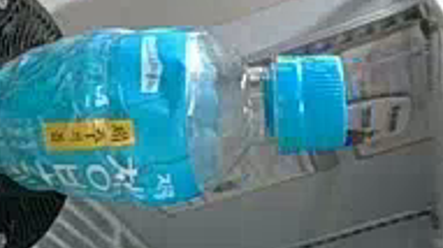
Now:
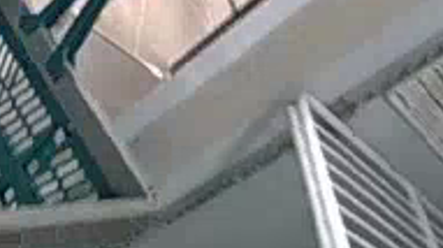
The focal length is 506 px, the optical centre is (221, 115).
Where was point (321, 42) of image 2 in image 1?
hidden
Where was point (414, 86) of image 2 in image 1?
hidden
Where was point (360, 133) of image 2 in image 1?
hidden
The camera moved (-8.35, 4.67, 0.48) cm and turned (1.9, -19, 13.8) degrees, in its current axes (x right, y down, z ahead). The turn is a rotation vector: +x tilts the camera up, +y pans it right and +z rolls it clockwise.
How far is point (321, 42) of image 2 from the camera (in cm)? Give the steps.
Same point in image 1: hidden, so can't triangulate
Depth ≈ 33.7 cm
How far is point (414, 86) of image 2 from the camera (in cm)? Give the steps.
Same point in image 1: hidden, so can't triangulate
Depth ≈ 36.8 cm
